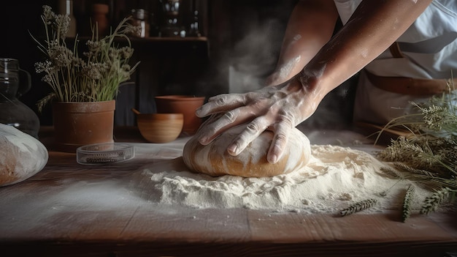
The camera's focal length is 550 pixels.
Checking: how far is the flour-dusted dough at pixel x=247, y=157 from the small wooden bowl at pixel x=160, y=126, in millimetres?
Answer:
424mm
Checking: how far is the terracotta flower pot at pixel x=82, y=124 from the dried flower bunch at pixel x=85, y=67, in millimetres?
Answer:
118mm
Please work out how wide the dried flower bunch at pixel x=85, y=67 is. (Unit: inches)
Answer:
8.3in
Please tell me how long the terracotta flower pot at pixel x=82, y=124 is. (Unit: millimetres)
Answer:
129mm
